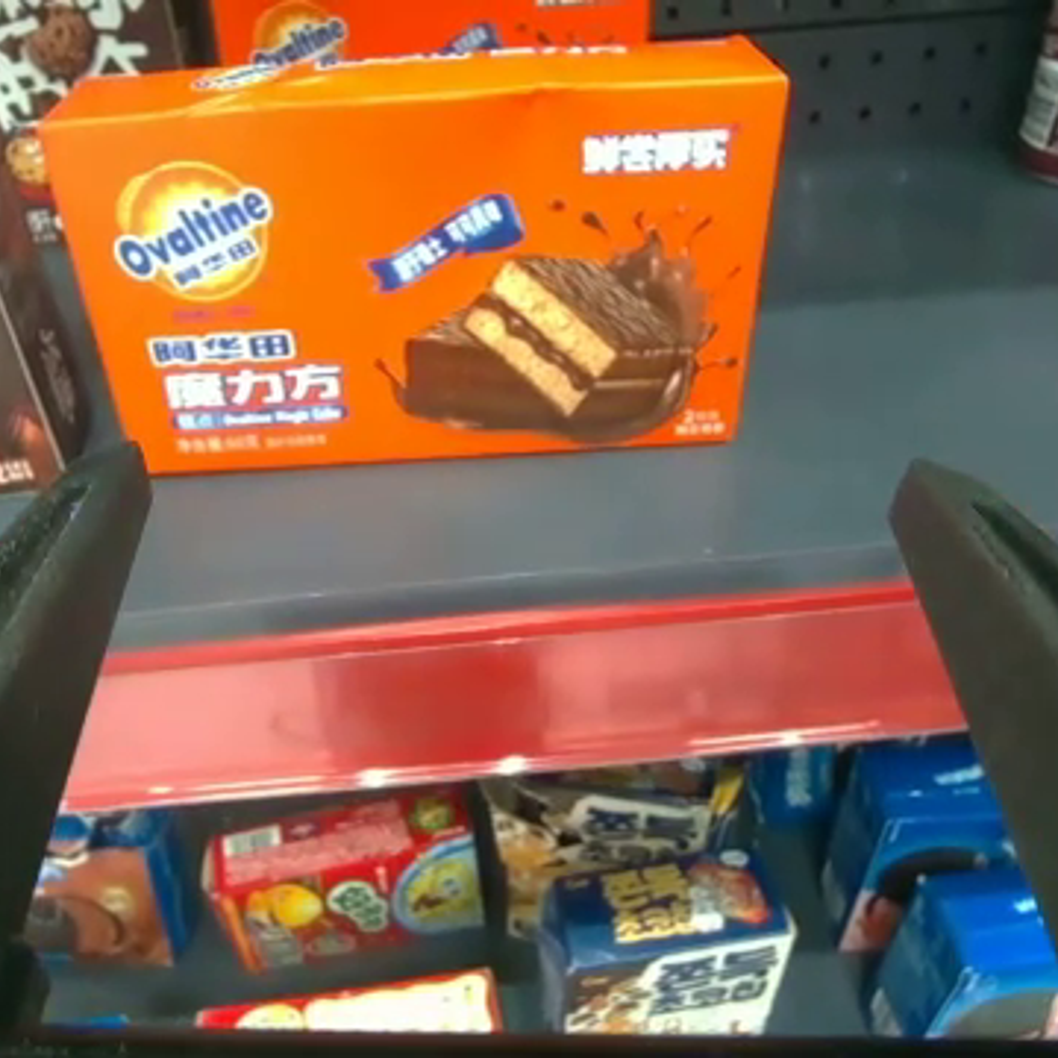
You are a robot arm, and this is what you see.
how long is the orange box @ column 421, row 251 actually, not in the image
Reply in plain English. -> I make the orange box @ column 421, row 251 about 6.8 inches.
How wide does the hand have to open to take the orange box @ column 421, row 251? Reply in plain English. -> Just about 4.1 inches.
